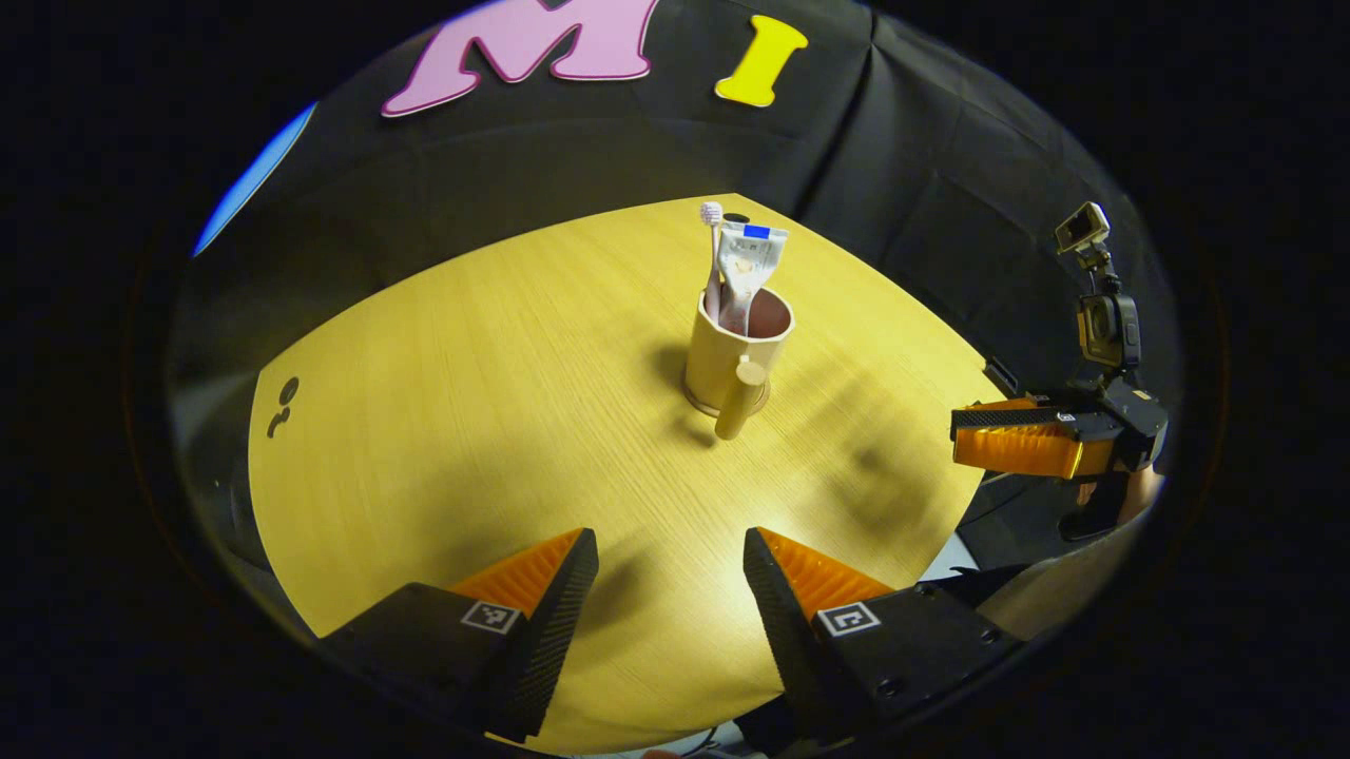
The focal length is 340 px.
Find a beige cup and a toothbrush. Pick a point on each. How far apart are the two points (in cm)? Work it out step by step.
Beige cup: at (719, 346), depth: about 24.4 cm
Toothbrush: at (710, 296), depth: about 24.6 cm
Gap across the image: about 4.4 cm
Depth gap = 24.6 - 24.4 = 0.2 cm
Distance = sqrt(gap across the image^2 + depth gap^2) = sqrt(4.4^2 + 0.2^2) = 4.4 cm
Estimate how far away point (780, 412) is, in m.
0.320
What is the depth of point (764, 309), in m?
0.275
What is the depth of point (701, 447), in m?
0.288
